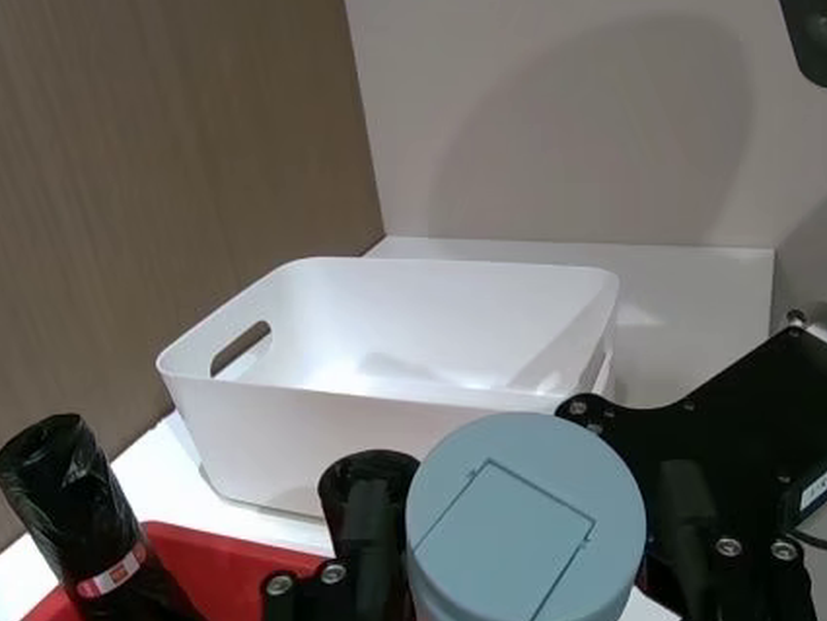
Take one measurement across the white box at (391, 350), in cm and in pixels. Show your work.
Physical size ~ 31.1 cm
Edge pixels: (193, 437), (579, 268)
Size in the image = sqrt((579 - 193)**2 + (437 - 268)**2) = 421 px
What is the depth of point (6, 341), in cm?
53.3
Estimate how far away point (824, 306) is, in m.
0.254
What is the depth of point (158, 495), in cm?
57.7
